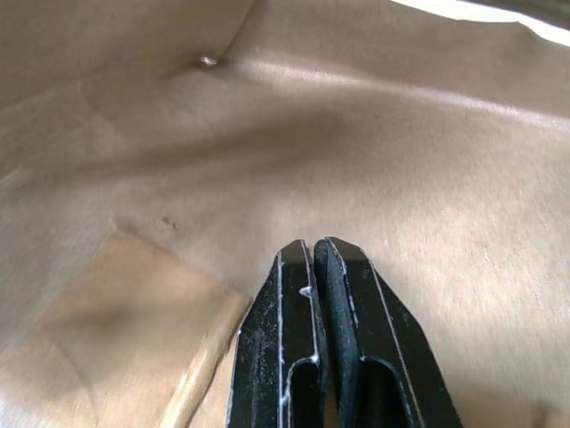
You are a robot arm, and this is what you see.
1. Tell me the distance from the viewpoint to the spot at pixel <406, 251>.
10.7 centimeters.
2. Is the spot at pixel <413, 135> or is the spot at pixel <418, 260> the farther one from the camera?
the spot at pixel <413, 135>
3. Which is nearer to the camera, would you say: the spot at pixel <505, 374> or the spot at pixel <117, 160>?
Pretty sure it's the spot at pixel <505, 374>.
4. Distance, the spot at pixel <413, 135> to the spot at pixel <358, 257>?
Estimated: 7.0 centimeters.
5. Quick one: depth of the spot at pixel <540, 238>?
I'd say 11.0 centimeters.
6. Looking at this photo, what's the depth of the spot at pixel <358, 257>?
Around 8.0 centimeters.
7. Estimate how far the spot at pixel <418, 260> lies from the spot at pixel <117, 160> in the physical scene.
It's about 10.1 centimeters.
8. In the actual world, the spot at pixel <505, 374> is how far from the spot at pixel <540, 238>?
About 4.6 centimeters, straight-line.
